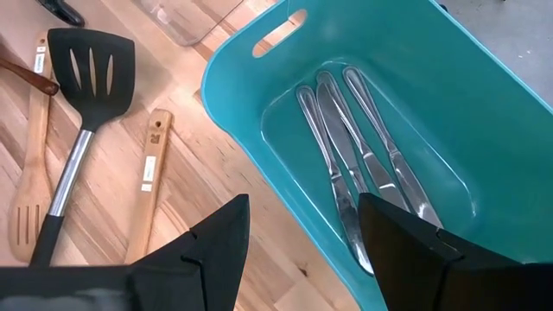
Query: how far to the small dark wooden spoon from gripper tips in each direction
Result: Left by 30.5cm, up by 1.5cm, forward by 26.0cm.
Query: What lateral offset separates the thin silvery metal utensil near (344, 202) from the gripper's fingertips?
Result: Right by 5.7cm.
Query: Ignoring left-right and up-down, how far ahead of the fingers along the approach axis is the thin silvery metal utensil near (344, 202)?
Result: Around 17.0cm.
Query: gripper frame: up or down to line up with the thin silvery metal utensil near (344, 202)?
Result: Down.
